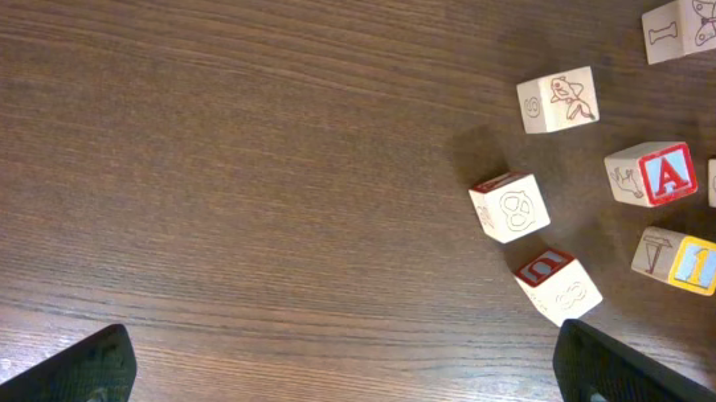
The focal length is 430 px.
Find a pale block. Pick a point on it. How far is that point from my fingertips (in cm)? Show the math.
Where the fingertips would meet: at (344, 346), depth ≈ 9.5 cm
Pale block: at (556, 95), depth ≈ 23.2 cm
Forward = object depth - fingertip depth = 23.2 - 9.5 = 13.7 cm
Right of the fingertips ≈ 11.4 cm
Down from the fingertips ≈ -8.7 cm
Distance = √(forward² + right² + down²) = √(13.7² + 11.4² + (-8.7)²) = 19.8 cm
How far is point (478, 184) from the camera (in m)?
0.27
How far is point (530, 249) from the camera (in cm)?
27.2
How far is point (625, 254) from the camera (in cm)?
27.5
